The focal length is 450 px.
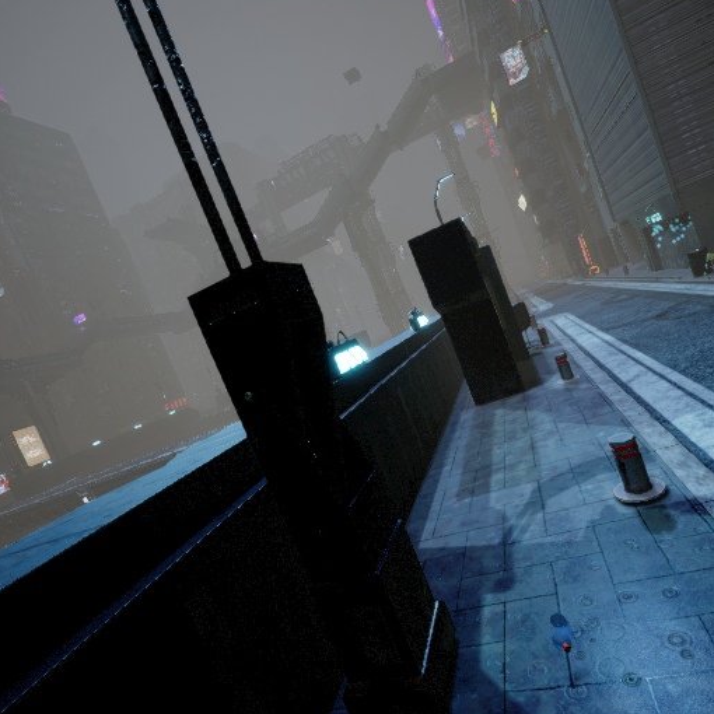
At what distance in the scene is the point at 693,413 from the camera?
5.36 metres

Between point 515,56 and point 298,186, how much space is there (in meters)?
48.1

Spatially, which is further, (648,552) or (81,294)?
(81,294)

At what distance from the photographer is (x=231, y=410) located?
63090 mm

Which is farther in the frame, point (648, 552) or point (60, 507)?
point (60, 507)

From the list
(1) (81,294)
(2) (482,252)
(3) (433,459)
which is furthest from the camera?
(1) (81,294)

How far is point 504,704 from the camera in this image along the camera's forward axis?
8.69ft

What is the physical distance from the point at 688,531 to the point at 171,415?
62.9 meters

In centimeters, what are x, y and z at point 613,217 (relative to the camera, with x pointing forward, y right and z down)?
(2439, 1432, -770)

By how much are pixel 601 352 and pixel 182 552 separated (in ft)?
33.6

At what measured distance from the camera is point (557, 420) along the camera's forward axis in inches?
276

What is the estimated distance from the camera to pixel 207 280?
66696 mm

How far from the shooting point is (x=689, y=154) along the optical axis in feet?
51.4

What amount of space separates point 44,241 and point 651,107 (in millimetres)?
73086

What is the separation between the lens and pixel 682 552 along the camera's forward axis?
10.6ft

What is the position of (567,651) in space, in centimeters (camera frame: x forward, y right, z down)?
(272, 134, 187)

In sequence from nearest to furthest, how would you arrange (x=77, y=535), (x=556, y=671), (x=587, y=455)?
(x=77, y=535)
(x=556, y=671)
(x=587, y=455)

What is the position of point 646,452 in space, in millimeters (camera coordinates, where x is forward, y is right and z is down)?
(4897, 3294, 1092)

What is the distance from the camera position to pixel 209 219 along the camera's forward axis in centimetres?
279

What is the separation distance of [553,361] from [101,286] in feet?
243

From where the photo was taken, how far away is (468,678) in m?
2.95

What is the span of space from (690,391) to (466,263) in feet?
14.1

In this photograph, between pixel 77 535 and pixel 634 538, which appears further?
pixel 634 538
